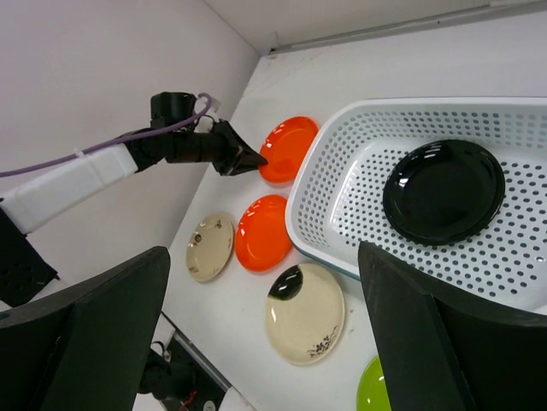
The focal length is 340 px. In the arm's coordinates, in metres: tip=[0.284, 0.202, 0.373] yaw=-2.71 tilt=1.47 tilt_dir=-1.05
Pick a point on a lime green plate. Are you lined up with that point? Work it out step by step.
Lime green plate: at (373, 398)
Where the gripper would land if lowered straight down: (463, 351)
Error right in the image ≈ -0.116 m
Error up in the image ≈ -0.041 m
Image right, in the arm's axes = (cos(yaw), sin(yaw)) = (cos(-2.71), sin(-2.71)) = (-0.908, -0.418)
Image up, in the arm's axes = (-sin(yaw), cos(yaw)) = (0.418, -0.908)
Move = error right × image right + error up × image up = -0.116 × (-0.908, -0.418) + (-0.041) × (0.418, -0.908) = (0.088, 0.086) m
New position = tip + move = (0.284, 0.202) + (0.088, 0.086) = (0.372, 0.288) m
Length of the move = √(0.088² + 0.086²) = 0.123 m
Lined up (within 0.02 m)? 0.123 ≥ 0.02, so no
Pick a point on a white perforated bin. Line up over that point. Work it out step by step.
White perforated bin: at (335, 211)
Where the gripper would land if lowered straight down: (463, 351)
Error right in the image ≈ -0.131 m
Error up in the image ≈ 0.229 m
Image right, in the arm's axes = (cos(yaw), sin(yaw)) = (cos(-2.71), sin(-2.71)) = (-0.908, -0.418)
Image up, in the arm's axes = (-sin(yaw), cos(yaw)) = (0.418, -0.908)
Move = error right × image right + error up × image up = -0.131 × (-0.908, -0.418) + 0.229 × (0.418, -0.908) = (0.215, -0.153) m
New position = tip + move = (0.284, 0.202) + (0.215, -0.153) = (0.499, 0.049) m
Length of the move = √(0.215² + (-0.153)²) = 0.264 m
Lined up before the move (within 0.02 m)? 0.264 ≥ 0.02, so no
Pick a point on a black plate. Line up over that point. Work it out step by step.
Black plate: at (445, 190)
Where the gripper would land if lowered straight down: (463, 351)
Error right in the image ≈ 0.037 m (as if seen from straight overhead; perspective puts the point's pixel left of the landing spot)
Error up in the image ≈ 0.186 m
Image right, in the arm's axes = (cos(yaw), sin(yaw)) = (cos(-2.71), sin(-2.71)) = (-0.908, -0.418)
Image up, in the arm's axes = (-sin(yaw), cos(yaw)) = (0.418, -0.908)
Move = error right × image right + error up × image up = 0.037 × (-0.908, -0.418) + 0.186 × (0.418, -0.908) = (0.044, -0.184) m
New position = tip + move = (0.284, 0.202) + (0.044, -0.184) = (0.328, 0.018) m
Length of the move = √(0.044² + (-0.184)²) = 0.189 m
Lined up before the move (within 0.02 m)? 0.189 ≥ 0.02, so no
